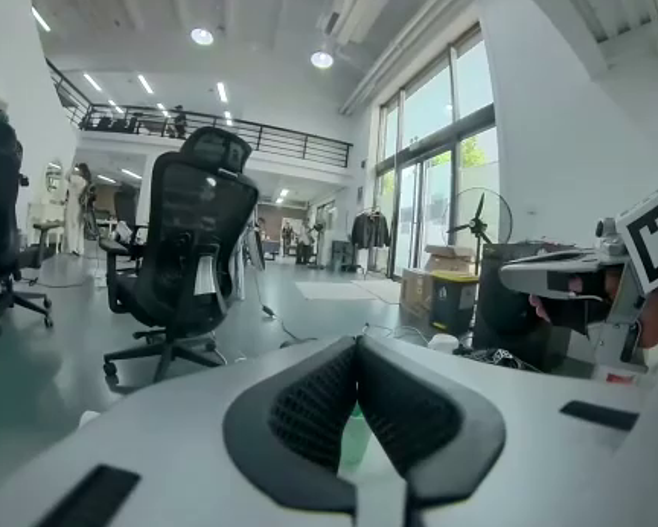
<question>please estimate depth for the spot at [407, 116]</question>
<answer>450.1 centimeters</answer>
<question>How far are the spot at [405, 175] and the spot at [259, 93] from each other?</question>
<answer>475.2 centimeters</answer>
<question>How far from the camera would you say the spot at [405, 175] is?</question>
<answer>464.4 centimeters</answer>
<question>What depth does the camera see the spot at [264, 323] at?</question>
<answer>202.7 centimeters</answer>
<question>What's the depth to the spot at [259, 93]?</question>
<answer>537.3 centimeters</answer>
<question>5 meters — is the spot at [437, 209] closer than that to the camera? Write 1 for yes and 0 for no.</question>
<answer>1</answer>
